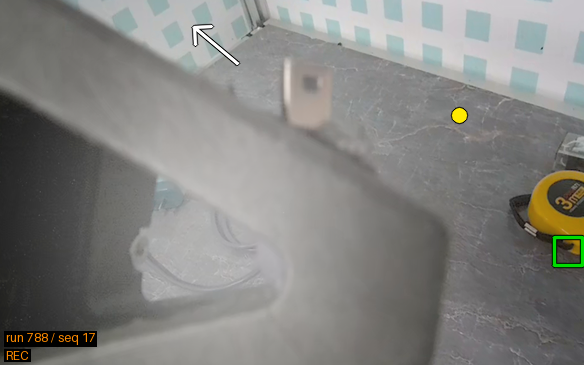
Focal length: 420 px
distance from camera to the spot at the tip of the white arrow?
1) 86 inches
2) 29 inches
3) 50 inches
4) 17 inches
2)
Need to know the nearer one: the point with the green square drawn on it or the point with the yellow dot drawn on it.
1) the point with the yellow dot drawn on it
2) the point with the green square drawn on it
2)
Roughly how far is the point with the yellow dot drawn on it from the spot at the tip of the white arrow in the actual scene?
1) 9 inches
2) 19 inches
2)
